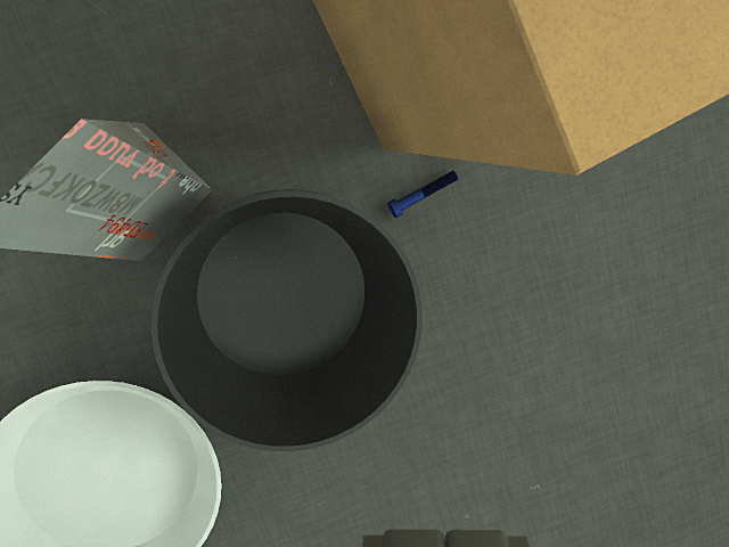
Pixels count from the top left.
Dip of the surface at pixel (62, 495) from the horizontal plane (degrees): 0
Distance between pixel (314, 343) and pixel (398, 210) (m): 0.081
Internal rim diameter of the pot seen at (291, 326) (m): 0.111
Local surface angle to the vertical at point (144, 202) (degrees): 18
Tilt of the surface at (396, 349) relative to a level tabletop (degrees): 83
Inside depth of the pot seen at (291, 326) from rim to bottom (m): 0.056
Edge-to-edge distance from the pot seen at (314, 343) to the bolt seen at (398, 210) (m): 0.021
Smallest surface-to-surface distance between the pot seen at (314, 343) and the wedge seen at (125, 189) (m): 0.015
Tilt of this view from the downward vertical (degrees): 16
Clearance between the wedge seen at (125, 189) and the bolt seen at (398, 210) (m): 0.087
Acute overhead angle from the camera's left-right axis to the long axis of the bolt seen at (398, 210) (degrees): 27
